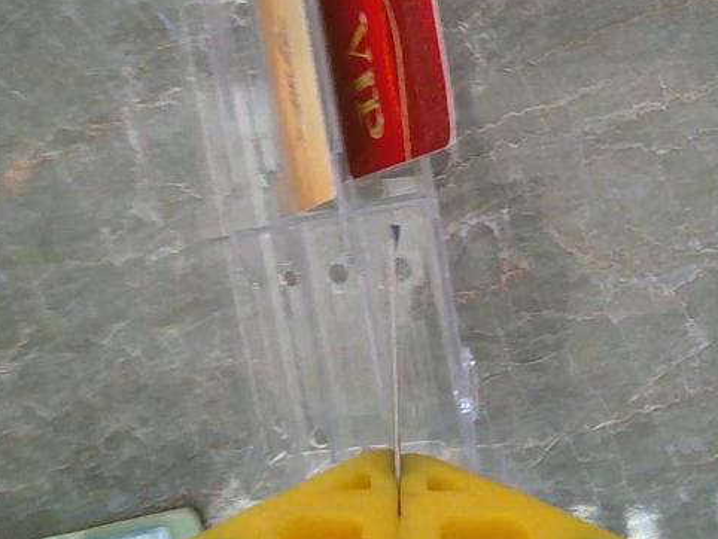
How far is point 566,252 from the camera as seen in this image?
0.21 meters

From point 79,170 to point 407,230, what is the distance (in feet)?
0.48

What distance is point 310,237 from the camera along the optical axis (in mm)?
238

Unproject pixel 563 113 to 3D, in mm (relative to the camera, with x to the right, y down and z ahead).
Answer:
(76, -58, 209)

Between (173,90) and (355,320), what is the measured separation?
0.398ft

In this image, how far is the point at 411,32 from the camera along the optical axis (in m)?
0.12

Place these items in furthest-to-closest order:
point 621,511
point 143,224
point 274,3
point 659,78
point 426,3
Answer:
1. point 143,224
2. point 621,511
3. point 659,78
4. point 274,3
5. point 426,3

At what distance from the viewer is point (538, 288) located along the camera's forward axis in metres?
0.22

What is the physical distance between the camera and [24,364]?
0.28m

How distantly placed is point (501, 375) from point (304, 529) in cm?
16.6

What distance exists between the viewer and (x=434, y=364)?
0.759ft

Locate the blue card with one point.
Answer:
[396, 344]

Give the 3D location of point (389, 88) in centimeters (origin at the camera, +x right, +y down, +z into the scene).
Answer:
(0.7, -4.0, 12.8)

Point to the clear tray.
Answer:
(344, 344)

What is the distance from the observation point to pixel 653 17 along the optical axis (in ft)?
0.65

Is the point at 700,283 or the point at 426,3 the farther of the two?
the point at 700,283

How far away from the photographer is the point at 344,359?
0.24 m

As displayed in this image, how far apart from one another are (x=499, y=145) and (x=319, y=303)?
0.10m

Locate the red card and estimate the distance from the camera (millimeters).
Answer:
[380, 39], 126 millimeters

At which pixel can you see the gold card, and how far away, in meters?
(292, 75), 0.157 meters

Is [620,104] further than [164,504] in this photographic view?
No
